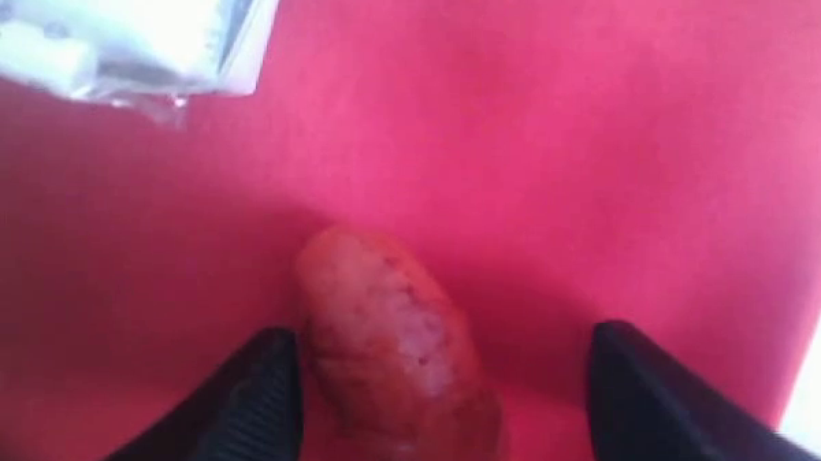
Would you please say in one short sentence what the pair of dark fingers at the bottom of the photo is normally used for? They are used for grasping and picking up objects.
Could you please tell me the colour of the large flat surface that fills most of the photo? Pinkish red
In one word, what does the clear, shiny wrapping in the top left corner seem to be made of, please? Plastic
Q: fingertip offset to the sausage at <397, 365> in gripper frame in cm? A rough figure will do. 1 centimetre left, 1 centimetre up, 1 centimetre back
